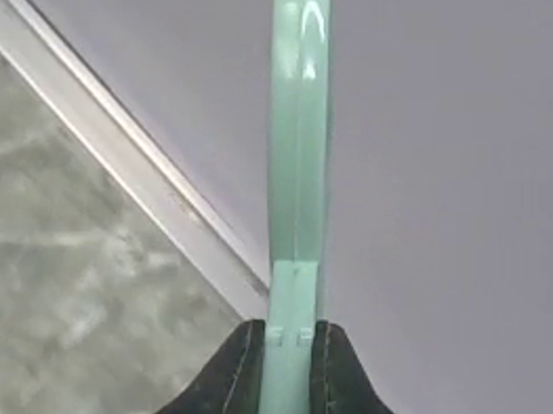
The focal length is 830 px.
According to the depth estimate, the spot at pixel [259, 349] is 0.12 meters from the camera.
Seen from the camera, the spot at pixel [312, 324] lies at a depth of 0.13 meters.
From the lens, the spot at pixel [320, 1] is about 0.14 meters away.
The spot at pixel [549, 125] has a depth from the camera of 0.34 meters.
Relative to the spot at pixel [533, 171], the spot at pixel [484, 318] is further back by 0.06 meters.
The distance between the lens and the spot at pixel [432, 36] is 0.35 meters.
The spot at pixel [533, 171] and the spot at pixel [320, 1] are 0.24 meters apart.
